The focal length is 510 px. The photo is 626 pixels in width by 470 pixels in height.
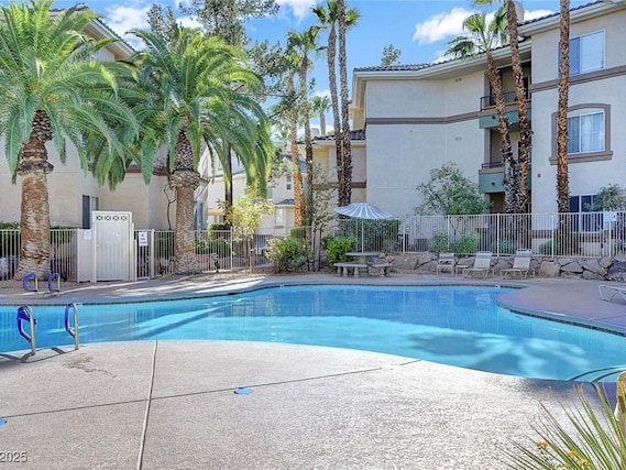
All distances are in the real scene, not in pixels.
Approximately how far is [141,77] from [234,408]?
15.6 metres

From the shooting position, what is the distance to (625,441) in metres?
1.94

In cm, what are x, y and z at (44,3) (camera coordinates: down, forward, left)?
(-714, 1594, 830)

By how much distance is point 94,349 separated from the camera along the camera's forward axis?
7979 mm

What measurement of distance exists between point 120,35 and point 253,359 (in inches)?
872

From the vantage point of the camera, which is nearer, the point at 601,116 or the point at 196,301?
the point at 196,301

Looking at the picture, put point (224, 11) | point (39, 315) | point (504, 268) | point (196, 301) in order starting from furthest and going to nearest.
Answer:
point (224, 11) > point (504, 268) > point (196, 301) > point (39, 315)

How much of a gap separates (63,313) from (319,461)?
1123cm

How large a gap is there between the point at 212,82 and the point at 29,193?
23.8 feet

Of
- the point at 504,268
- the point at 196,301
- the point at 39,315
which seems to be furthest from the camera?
the point at 504,268

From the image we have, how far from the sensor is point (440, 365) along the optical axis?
7073 mm

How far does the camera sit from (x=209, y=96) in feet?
58.6

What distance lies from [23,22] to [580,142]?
21845 mm

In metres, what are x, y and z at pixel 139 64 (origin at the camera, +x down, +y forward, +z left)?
(-6.47, 19.54, 6.60)

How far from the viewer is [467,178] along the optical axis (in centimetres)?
2622

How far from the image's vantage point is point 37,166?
17.0 m

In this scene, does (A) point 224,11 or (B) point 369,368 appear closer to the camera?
(B) point 369,368

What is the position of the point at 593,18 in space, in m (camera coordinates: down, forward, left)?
(-9.24, 21.80, -11.96)

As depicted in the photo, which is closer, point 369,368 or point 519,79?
point 369,368

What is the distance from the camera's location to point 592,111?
22112 mm

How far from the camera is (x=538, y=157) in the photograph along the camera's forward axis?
23485 mm

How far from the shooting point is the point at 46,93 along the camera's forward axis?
15789 mm

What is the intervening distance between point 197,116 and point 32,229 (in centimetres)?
658
